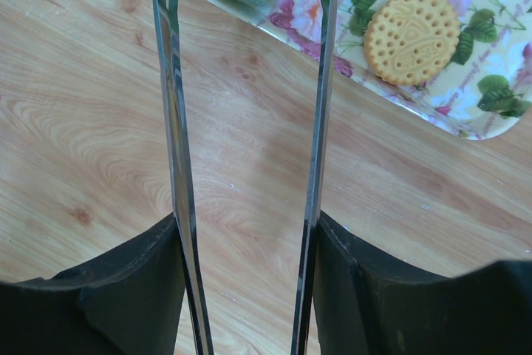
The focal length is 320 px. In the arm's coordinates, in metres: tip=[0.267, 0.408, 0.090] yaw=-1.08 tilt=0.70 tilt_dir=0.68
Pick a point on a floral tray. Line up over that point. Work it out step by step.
Floral tray: at (474, 100)
Going straight down, the gripper lands at: (257, 181)
Error right in the image ≈ 0.129 m
Error up in the image ≈ 0.052 m
Image right, in the arm's axes = (cos(yaw), sin(yaw)) = (cos(-1.08), sin(-1.08)) = (0.471, -0.882)
Image up, in the arm's axes = (-sin(yaw), cos(yaw)) = (0.882, 0.471)
Move = error right × image right + error up × image up = 0.129 × (0.471, -0.882) + 0.052 × (0.882, 0.471) = (0.107, -0.089) m
Target = tip + move = (0.267, 0.408) + (0.107, -0.089) = (0.374, 0.319) m
Length of the move = √(0.107² + (-0.089)²) = 0.139 m
Lined up already (within 0.02 m)? 0.139 ≥ 0.02, so no
